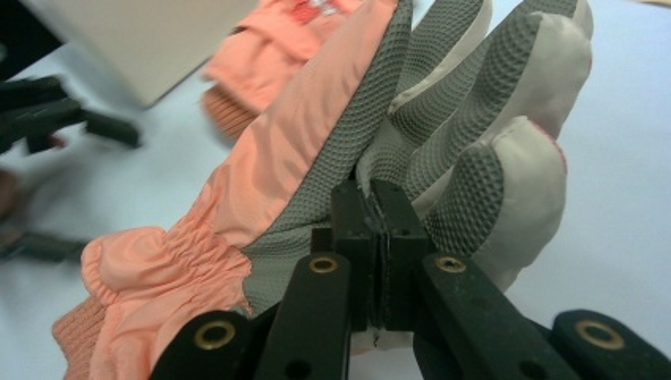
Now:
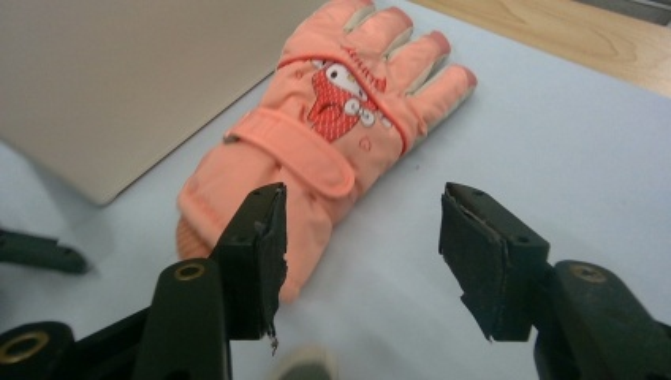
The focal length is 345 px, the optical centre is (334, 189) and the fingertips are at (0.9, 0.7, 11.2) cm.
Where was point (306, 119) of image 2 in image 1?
[287, 13]
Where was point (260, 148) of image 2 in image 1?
[256, 31]
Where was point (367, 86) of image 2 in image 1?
out of view
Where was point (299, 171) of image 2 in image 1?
[283, 41]
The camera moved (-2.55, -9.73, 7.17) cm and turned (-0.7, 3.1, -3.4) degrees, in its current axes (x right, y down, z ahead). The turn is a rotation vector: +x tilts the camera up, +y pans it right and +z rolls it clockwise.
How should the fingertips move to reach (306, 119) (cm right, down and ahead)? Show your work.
In image 1: (287, 13)
Lens distortion: small
Without the rotation = (287, 13) rotated by (0.7, -3.1, 3.4) degrees = (278, 3)
Parallax in y = 3 - 119 = -116 px
Pixels from centre = 3 - 189 = -186 px
Depth = (focal length * move down - pixels from centre * move ahead) / parallax = (345 * (-9.73) - (-186) * 7.17) / (-116) = (-3356.85 - (-1333.62)) / (-116) = -2023.23 / (-116) = 17.4 cm
Right of the camera = (x - centre x) * depth / focal length = (306 - 334) * 17.4 / 345 = -1.4 cm
Down from the camera = (y - centre y) * depth / focal length = (119 - 189) * 17.4 / 345 = -3.5 cm
Offset = (right, down, depth) - fingertips = (-1.4, -3.5, 17.4) - (0.9, 0.7, 11.2) = (-2.3, -4.2, 6.2) cm
Between the fingers? no
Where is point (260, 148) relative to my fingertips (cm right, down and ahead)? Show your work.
In image 1: (256, 31)
Lens distortion: small
Without the rotation = (256, 31) rotated by (0.7, -3.1, 3.4) degrees = (245, 19)
Parallax in y = 19 - 148 = -129 px
Pixels from centre = 19 - 189 = -170 px
Depth = (focal length * move down - pixels from centre * move ahead) / parallax = (345 * (-9.73) - (-170) * 7.17) / (-129) = (-3356.85 - (-1218.9)) / (-129) = -2137.95 / (-129) = 16.6 cm
Right of the camera = (x - centre x) * depth / focal length = (260 - 334) * 16.6 / 345 = -3.6 cm
Down from the camera = (y - centre y) * depth / focal length = (148 - 189) * 16.6 / 345 = -2.0 cm
Offset = (right, down, depth) - fingertips = (-3.6, -2.0, 16.6) - (0.9, 0.7, 11.2) = (-4.5, -2.7, 5.4) cm
Between the fingers? no
